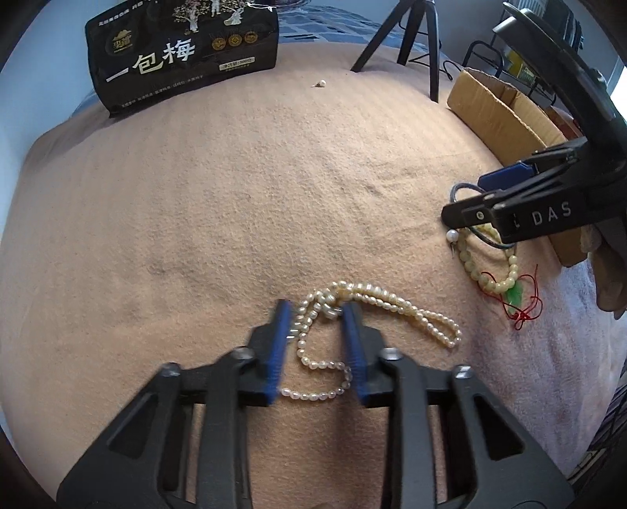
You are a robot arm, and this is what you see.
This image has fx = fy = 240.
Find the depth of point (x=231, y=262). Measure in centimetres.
12.7 cm.
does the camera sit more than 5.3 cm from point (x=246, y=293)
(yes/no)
Yes.
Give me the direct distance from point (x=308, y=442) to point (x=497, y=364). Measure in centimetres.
12.0 cm.
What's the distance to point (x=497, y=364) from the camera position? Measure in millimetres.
105 mm.
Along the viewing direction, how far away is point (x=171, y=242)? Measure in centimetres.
12.9 cm.
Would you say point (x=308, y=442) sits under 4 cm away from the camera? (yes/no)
No.
